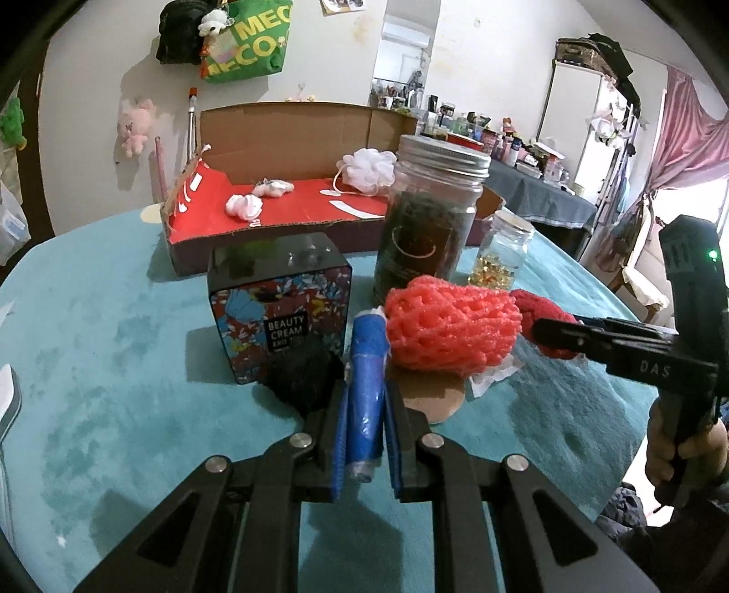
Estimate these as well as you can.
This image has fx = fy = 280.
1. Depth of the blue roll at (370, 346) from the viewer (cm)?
11.8
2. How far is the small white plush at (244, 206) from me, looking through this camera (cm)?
27.8
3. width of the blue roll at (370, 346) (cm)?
1.4
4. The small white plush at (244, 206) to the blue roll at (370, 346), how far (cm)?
25.2
